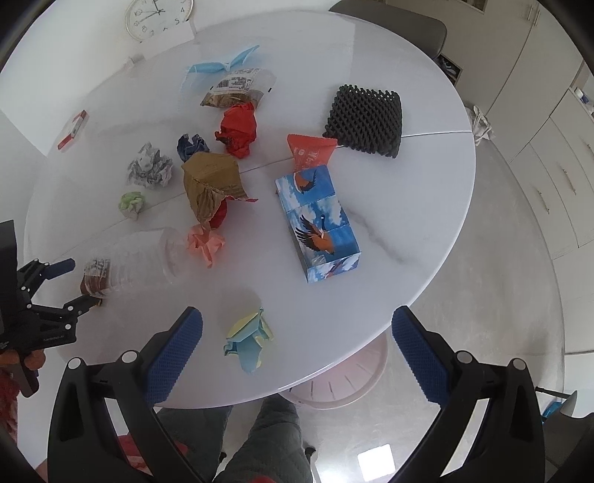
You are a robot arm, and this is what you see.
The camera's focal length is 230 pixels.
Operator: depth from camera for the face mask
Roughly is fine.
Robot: Roughly 339 mm
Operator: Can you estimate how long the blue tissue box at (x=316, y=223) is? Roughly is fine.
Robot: Roughly 100 mm
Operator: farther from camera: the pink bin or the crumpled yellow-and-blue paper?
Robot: The pink bin
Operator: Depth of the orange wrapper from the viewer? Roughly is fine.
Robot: Roughly 229 mm
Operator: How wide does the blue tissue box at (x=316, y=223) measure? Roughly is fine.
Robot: Roughly 52 mm
